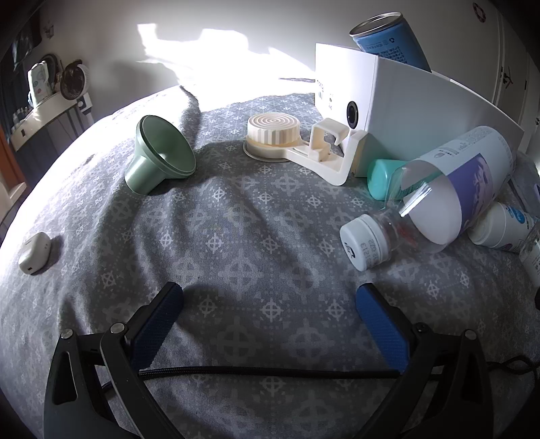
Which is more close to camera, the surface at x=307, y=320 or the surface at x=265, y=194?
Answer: Of the two, the surface at x=307, y=320 and the surface at x=265, y=194, the one nearest the camera is the surface at x=307, y=320.
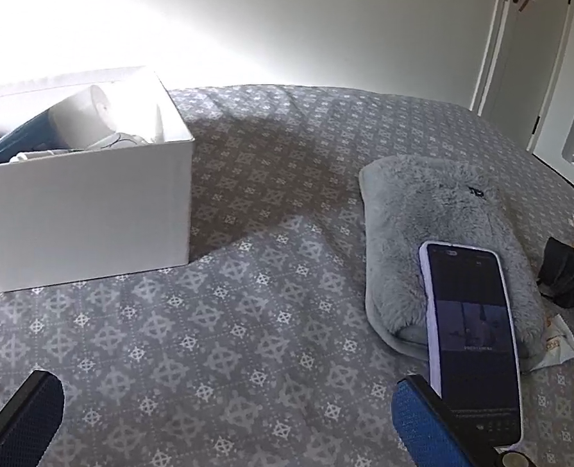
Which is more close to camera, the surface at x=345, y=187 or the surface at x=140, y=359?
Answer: Of the two, the surface at x=345, y=187 and the surface at x=140, y=359, the one nearest the camera is the surface at x=140, y=359.
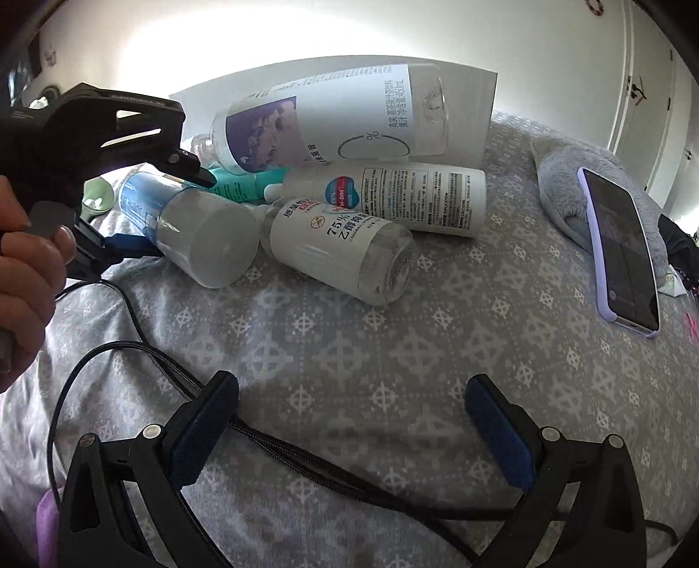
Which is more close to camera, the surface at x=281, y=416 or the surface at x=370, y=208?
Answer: Of the two, the surface at x=281, y=416 and the surface at x=370, y=208, the one nearest the camera is the surface at x=281, y=416.
